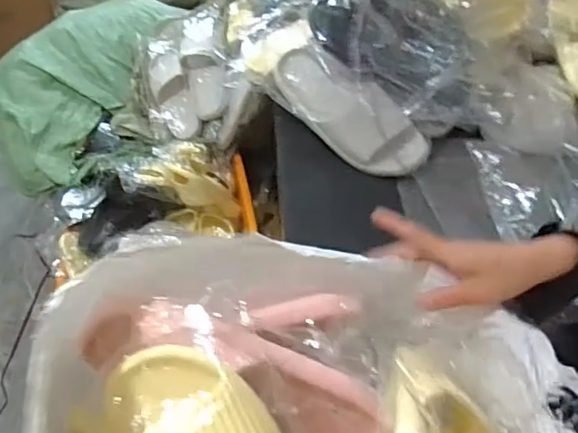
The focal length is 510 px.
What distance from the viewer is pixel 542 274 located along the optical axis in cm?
51.8

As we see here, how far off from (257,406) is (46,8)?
2020mm

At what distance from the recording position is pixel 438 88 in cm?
74.2

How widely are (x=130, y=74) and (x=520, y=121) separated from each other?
938mm

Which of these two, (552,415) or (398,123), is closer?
(552,415)

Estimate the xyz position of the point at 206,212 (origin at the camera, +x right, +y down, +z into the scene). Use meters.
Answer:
(-0.222, -0.013, 1.331)

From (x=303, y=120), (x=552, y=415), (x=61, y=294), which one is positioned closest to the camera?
(x=61, y=294)

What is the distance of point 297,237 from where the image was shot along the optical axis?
77.0 centimetres

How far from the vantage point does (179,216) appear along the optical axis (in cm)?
125.5

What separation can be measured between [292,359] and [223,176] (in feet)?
2.94

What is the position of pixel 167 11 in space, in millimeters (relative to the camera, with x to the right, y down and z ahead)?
(-353, -598, 1412)

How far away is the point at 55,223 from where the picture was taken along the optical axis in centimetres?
110.6

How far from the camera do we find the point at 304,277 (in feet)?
1.59

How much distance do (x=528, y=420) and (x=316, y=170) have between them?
1.482 feet

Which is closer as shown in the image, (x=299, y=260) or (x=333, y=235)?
(x=299, y=260)

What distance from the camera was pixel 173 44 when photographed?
4.263 feet

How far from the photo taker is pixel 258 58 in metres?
0.91

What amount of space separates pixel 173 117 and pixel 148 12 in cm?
37.5

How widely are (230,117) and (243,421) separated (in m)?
0.97

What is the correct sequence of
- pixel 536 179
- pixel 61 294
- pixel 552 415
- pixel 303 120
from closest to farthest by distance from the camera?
pixel 61 294 < pixel 552 415 < pixel 536 179 < pixel 303 120

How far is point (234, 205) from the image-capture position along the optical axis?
1.28 metres

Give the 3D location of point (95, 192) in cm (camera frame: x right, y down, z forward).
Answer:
(-47.0, -5.9, 117.2)

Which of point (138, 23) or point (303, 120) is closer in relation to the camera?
point (303, 120)
